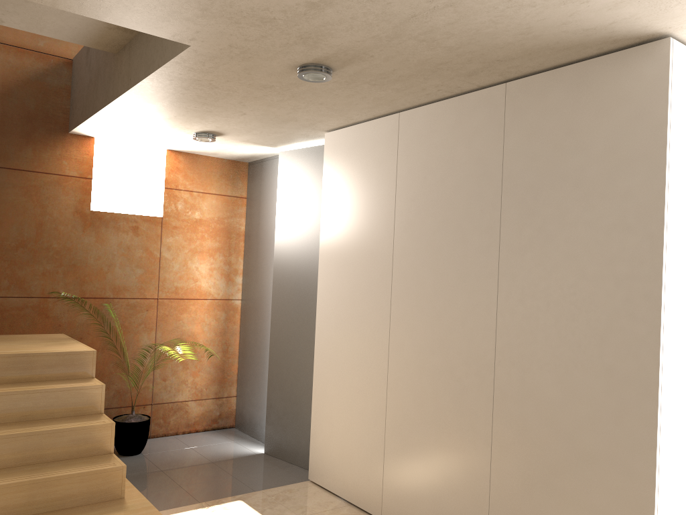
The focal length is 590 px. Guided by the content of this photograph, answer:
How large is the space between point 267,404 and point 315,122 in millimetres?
2334

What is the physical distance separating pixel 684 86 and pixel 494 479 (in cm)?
197

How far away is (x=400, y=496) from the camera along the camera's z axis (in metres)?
3.45

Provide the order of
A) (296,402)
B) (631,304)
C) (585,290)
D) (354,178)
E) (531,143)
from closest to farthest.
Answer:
(631,304), (585,290), (531,143), (354,178), (296,402)

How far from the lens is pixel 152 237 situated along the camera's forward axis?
5.15 meters

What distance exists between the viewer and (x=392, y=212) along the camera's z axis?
364cm

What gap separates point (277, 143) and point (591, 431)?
10.6 feet

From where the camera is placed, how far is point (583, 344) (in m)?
2.59

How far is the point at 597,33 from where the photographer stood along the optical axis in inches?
94.4

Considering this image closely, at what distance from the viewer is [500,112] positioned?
9.90 ft

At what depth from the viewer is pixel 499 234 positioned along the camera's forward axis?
117 inches

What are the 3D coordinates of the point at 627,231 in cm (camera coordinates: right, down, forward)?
(118, -11, 246)

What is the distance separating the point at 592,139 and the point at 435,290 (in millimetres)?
1155

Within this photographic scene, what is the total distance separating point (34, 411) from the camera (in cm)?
349

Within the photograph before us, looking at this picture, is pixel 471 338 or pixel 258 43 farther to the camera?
pixel 471 338

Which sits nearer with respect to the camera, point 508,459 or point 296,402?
point 508,459

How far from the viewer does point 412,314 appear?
3.46 meters

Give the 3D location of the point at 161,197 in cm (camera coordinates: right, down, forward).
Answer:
(-160, -53, 525)

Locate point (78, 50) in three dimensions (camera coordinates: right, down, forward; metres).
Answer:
(-2.17, -1.70, 4.88)

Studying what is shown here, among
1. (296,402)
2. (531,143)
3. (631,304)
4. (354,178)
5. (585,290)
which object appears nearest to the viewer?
(631,304)

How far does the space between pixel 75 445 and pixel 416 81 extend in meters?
2.77

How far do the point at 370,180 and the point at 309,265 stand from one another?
1078mm

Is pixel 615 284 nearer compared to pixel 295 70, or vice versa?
pixel 615 284
